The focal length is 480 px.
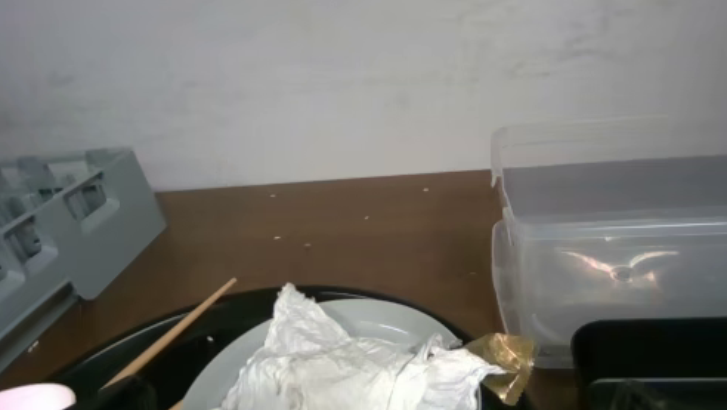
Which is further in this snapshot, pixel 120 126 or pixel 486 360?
pixel 120 126

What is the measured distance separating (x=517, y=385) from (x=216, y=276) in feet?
1.047

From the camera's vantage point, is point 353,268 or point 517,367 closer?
point 517,367

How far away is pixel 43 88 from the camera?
66.7 cm

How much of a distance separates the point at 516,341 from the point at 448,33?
0.388 metres

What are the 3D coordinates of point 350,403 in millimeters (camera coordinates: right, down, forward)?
(-7, 117, 278)

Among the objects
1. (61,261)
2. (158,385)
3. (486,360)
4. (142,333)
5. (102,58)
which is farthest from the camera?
(102,58)

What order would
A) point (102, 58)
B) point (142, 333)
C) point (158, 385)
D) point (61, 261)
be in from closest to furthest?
point (158, 385)
point (142, 333)
point (61, 261)
point (102, 58)

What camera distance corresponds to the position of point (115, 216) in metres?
0.517

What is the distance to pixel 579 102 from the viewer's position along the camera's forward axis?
21.96 inches

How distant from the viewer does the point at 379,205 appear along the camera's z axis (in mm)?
567

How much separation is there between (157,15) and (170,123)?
135 mm

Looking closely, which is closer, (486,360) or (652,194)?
(486,360)

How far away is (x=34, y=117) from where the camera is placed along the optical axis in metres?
0.690

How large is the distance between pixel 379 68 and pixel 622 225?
391 mm

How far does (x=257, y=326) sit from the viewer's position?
0.390m

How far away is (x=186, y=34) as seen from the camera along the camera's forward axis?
60.1 cm

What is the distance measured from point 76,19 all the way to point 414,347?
587 millimetres

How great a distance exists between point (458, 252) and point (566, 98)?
0.248 m

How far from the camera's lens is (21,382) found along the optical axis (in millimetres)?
380

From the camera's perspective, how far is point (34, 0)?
24.24 inches

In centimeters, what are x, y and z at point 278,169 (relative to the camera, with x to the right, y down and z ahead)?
(-11.5, -4.8, 66.3)

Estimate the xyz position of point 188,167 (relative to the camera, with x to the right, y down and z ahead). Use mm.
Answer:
(-245, -51, 685)
